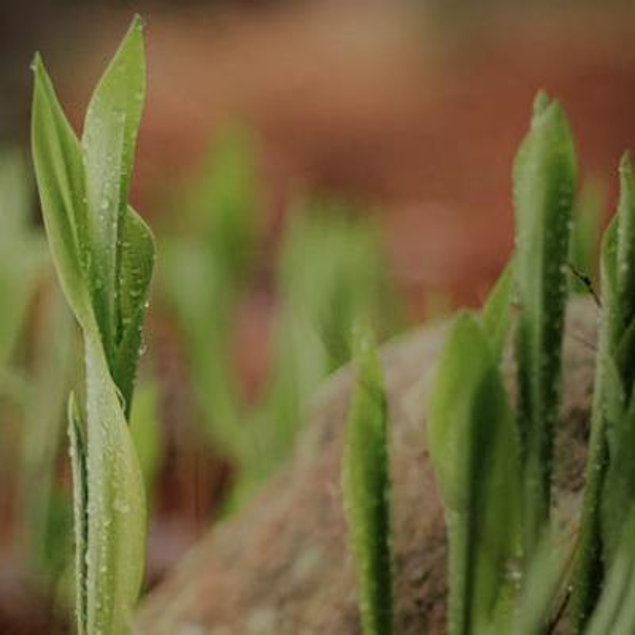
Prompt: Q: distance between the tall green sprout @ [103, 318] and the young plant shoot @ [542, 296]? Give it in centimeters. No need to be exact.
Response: Somewhere around 10 cm.

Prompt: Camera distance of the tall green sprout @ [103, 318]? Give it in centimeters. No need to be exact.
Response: It's 49 cm away.

